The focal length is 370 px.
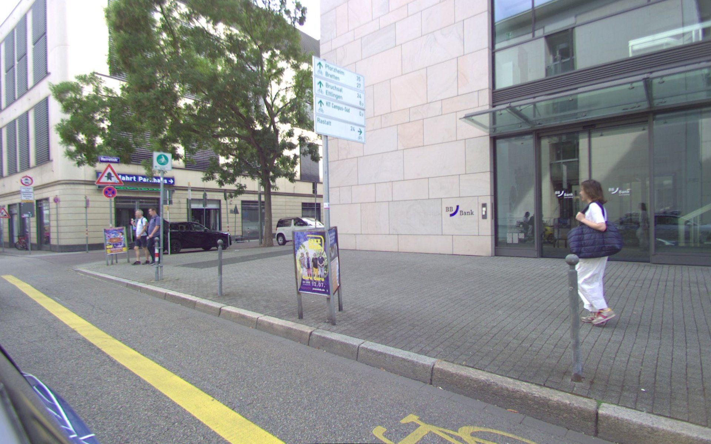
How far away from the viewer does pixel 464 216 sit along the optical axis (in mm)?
10921

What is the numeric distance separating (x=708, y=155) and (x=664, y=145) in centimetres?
328

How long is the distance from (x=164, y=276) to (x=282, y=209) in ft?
88.1

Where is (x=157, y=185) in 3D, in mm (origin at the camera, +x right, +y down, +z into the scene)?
(-13822, -2491, 26465)

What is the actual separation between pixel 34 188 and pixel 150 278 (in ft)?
78.3

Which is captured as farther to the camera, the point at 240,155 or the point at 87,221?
the point at 87,221

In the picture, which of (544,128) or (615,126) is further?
(544,128)

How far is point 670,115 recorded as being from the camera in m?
8.20

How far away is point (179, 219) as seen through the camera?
27838mm

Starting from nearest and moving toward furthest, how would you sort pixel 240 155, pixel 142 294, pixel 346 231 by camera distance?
pixel 142 294
pixel 346 231
pixel 240 155

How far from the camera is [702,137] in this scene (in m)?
20.0

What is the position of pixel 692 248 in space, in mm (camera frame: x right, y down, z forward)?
(7318, 584, 7891)

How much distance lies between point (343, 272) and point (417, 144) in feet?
24.5

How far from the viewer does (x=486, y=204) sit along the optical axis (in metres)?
10.4

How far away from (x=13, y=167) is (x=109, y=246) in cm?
1315

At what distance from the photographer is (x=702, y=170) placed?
20108mm

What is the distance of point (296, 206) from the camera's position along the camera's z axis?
37754 millimetres

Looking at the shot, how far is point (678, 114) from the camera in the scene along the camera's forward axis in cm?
802

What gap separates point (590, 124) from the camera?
29.6 ft

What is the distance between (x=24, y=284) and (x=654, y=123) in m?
15.8

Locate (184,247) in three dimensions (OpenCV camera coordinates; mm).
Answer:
(-8939, 1411, 20019)

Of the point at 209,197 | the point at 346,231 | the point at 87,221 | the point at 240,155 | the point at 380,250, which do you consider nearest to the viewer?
the point at 380,250

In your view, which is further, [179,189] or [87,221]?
[179,189]
